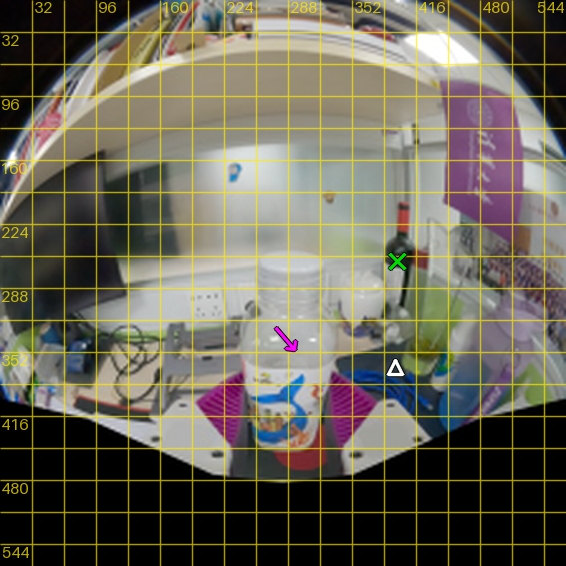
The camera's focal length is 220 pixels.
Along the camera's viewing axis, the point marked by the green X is 42.3 cm out.
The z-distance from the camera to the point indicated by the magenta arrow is 9.6 cm.
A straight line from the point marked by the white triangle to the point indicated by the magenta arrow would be 36.9 cm long.
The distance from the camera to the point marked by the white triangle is 36.6 cm.
